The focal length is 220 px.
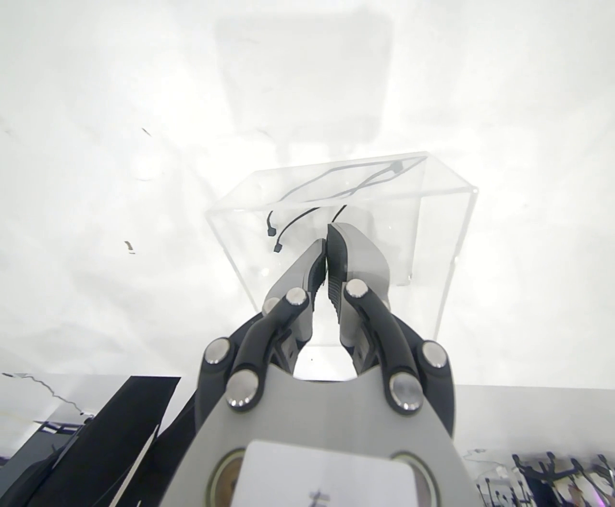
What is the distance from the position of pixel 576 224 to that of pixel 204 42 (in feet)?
0.64

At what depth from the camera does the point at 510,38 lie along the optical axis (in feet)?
0.25

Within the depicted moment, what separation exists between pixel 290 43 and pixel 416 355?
12.0 centimetres

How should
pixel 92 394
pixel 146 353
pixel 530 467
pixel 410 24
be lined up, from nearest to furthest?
pixel 410 24, pixel 146 353, pixel 530 467, pixel 92 394

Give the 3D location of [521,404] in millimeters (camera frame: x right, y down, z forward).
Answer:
(1368, 1170, 1499)

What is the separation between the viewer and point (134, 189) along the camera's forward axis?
124 mm

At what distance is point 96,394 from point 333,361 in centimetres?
360.4

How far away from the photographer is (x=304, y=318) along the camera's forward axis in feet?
0.27

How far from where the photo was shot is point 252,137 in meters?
0.10

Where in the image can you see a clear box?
[432, 240]

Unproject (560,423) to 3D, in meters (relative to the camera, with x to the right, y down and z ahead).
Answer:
(1.812, 1.442, 1.636)

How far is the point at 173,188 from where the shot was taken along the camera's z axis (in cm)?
12.1

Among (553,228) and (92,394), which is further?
(92,394)

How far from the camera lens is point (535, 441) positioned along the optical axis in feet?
6.08

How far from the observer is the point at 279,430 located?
49 mm

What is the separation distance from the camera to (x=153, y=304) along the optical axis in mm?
189

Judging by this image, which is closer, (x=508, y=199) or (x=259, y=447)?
(x=259, y=447)

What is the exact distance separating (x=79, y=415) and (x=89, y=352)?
413.1 cm
